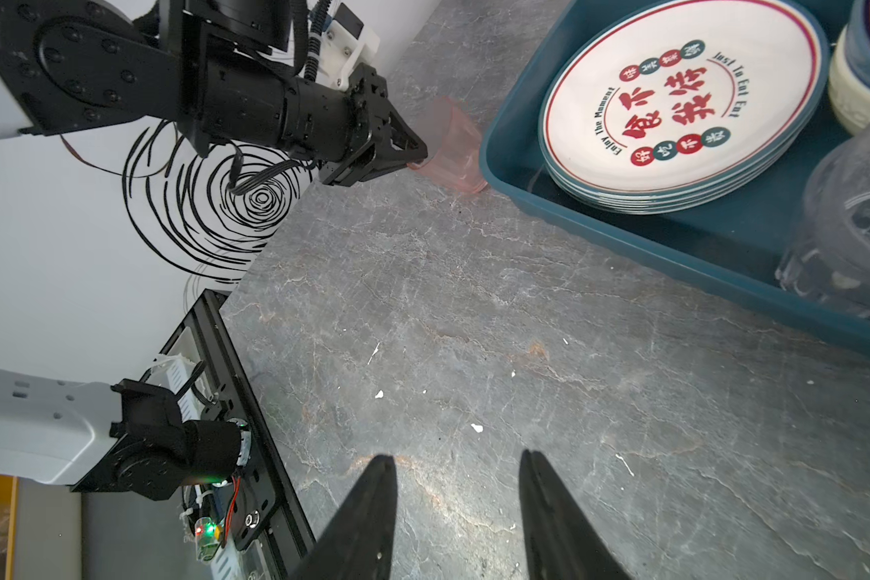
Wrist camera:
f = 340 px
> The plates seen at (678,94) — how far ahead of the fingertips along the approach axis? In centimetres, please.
26.0 centimetres
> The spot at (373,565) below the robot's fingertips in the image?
yes
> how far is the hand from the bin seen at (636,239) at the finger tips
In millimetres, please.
187 millimetres
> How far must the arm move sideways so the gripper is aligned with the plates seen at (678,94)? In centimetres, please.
19.6 centimetres right
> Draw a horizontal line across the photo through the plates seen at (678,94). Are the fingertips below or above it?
below
